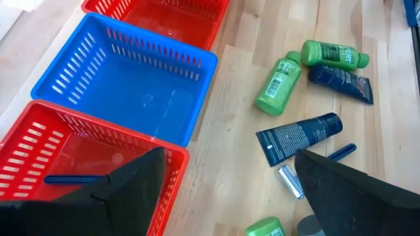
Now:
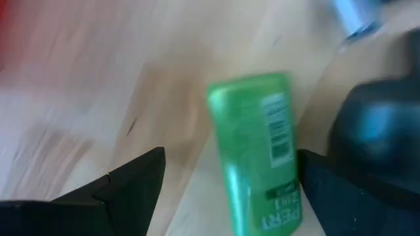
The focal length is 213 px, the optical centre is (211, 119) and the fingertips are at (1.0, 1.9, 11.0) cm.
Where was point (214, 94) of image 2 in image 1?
[250, 233]
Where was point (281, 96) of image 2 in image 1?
[278, 229]
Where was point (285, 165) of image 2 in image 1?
out of view
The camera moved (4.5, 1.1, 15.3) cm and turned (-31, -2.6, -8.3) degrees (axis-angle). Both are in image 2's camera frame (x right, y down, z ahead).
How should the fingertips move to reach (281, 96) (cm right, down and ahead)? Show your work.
Same point in image 1: (278, 229)
Lens distortion: too large to triangulate
Estimated depth ≈ 9.1 cm
Right of the camera = (x - centre x) * depth / focal length = (281 - 211) * 9.1 / 213 = 3.0 cm
Down from the camera = (y - centre y) * depth / focal length = (96 - 119) * 9.1 / 213 = -1.0 cm
Offset = (right, down, depth) - fingertips = (3.0, -1.0, 9.1) - (1.0, 1.9, 11.0) = (2.0, -2.9, -1.9) cm
If I closed now, would that point be between the fingertips? no
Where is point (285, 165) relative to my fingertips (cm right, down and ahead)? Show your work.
Same point in image 1: out of view, so can't triangulate
Estimated depth ≈ 9.6 cm
Right of the camera = (x - centre x) * depth / focal length = (285 - 211) * 9.6 / 213 = 3.3 cm
Down from the camera = (y - centre y) * depth / focal length = (165 - 119) * 9.6 / 213 = 2.1 cm
Offset = (right, down, depth) - fingertips = (3.3, 2.1, 9.6) - (1.0, 1.9, 11.0) = (2.3, 0.2, -1.4) cm
If I closed now, would that point be between the fingertips? maybe
